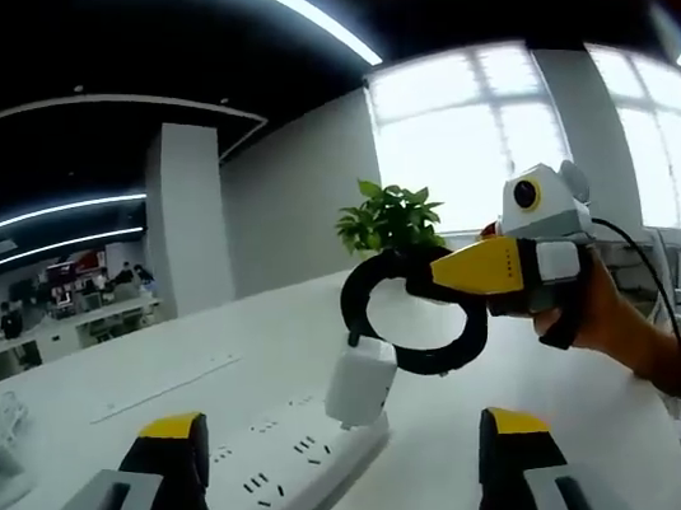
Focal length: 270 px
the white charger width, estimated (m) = 0.03
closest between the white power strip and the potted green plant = white power strip
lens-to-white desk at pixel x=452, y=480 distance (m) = 0.13
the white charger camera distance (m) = 0.14
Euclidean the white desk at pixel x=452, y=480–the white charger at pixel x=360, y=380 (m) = 0.10
